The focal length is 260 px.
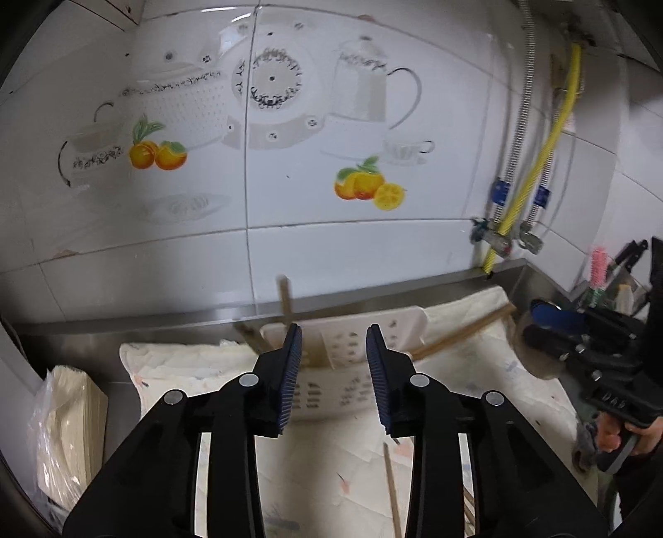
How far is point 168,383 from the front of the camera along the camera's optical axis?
0.918 ft

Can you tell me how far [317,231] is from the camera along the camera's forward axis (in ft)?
1.00

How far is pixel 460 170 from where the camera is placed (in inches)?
12.84

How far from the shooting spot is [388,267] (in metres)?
0.38

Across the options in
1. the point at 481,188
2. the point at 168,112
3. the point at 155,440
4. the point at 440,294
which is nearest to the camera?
the point at 155,440

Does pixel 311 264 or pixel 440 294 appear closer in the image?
pixel 311 264

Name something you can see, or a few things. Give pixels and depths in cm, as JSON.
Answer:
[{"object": "stainless-steel counter upstand", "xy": [165, 321], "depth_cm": 27.7}]

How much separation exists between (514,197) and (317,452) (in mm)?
543

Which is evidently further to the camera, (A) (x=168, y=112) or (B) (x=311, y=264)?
(B) (x=311, y=264)

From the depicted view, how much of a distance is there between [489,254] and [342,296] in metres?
0.33

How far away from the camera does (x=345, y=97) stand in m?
0.23

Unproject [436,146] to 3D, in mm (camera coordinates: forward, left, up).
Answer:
(292, -135, 161)

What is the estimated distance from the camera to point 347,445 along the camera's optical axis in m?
0.28

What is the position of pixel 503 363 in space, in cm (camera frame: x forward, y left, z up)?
(39.5, -33.3, -19.0)

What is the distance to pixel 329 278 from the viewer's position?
0.35 meters

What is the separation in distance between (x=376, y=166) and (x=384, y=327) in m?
0.20

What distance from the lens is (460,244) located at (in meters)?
0.41

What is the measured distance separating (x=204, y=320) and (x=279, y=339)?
110 millimetres
